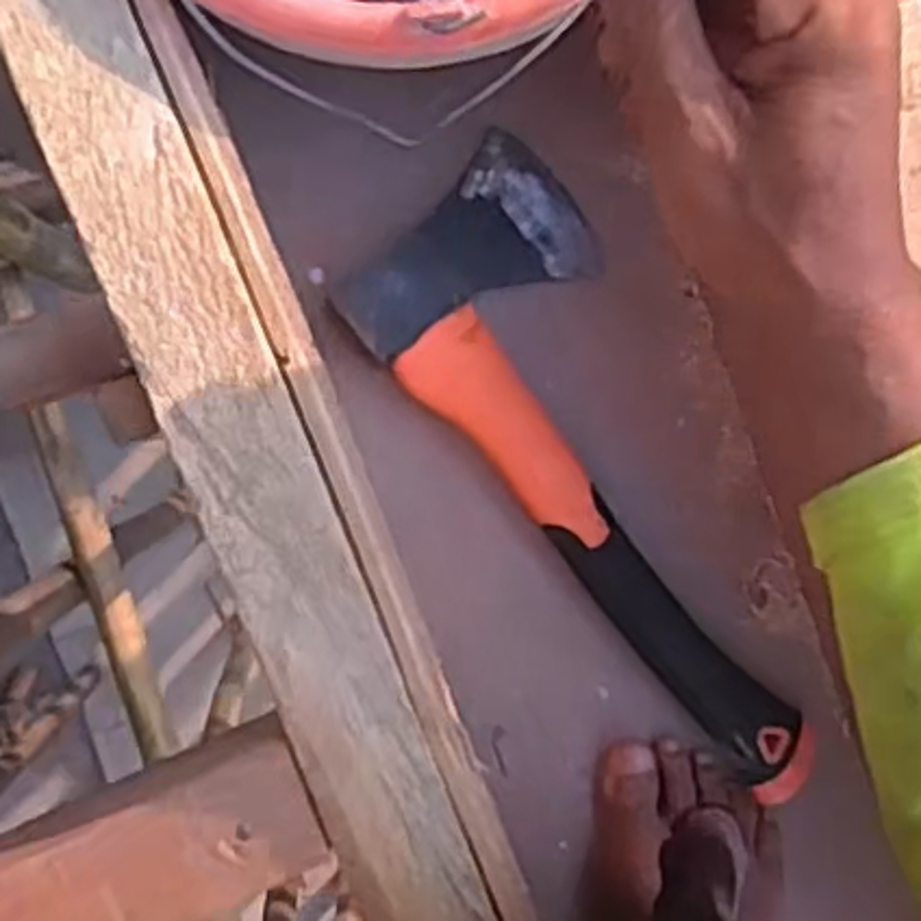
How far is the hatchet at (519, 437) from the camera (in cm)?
60.8
